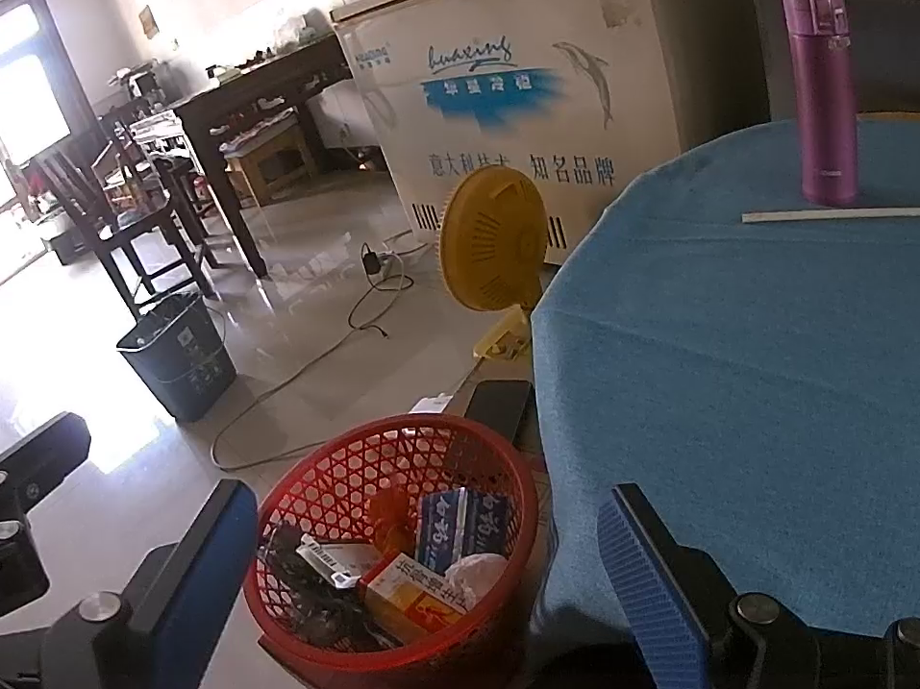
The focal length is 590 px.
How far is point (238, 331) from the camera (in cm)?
206.0
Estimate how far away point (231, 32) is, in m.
3.423
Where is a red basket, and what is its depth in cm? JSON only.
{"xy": [414, 452], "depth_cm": 51.7}
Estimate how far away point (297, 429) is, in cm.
148.5
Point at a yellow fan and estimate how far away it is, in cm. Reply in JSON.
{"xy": [495, 213], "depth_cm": 126.3}
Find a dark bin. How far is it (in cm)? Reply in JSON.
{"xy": [174, 348], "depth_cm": 156.3}
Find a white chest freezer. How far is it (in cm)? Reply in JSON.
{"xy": [581, 61], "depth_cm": 114.8}
